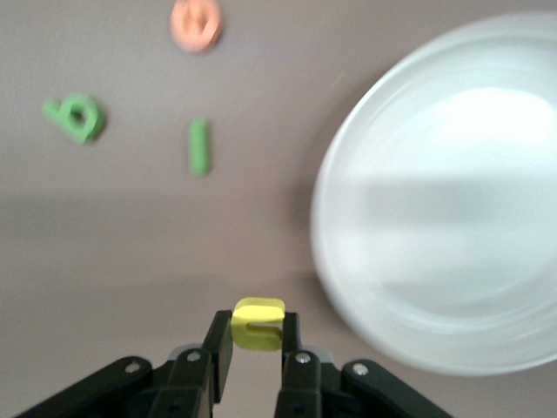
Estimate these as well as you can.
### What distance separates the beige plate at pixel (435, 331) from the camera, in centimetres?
About 21.8 centimetres.

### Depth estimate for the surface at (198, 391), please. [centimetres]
About 9.4 centimetres.

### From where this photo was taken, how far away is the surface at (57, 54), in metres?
About 0.206 metres.

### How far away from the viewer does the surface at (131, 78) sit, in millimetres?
About 207 millimetres.

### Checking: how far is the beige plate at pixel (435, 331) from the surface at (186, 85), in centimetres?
About 22.2 centimetres.

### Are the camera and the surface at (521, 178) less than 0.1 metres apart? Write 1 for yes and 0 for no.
0

